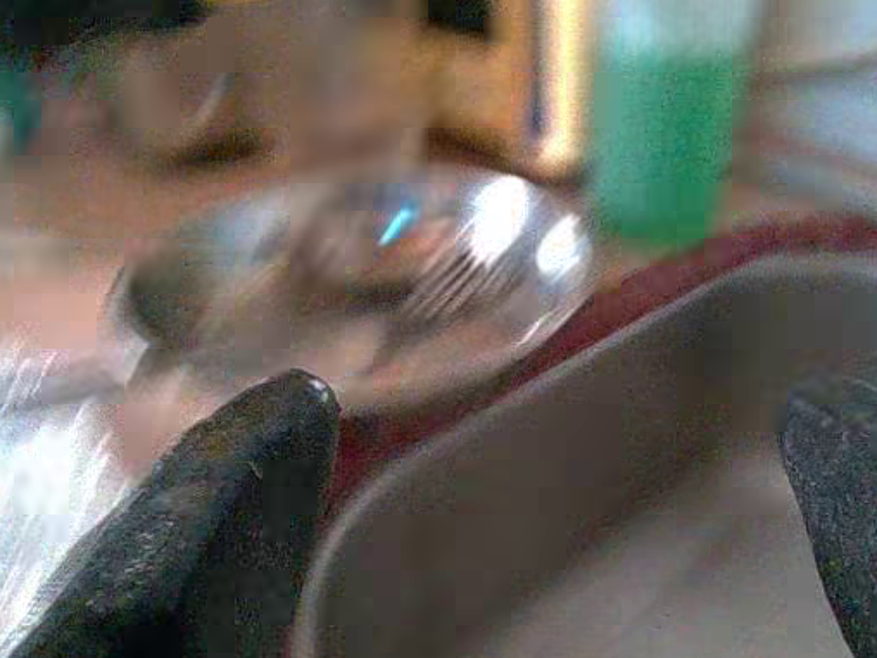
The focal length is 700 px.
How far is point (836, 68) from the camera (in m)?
0.39
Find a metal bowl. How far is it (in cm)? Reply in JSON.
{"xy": [244, 299], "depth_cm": 26.1}
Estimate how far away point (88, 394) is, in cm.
20.6
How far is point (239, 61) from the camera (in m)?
0.38
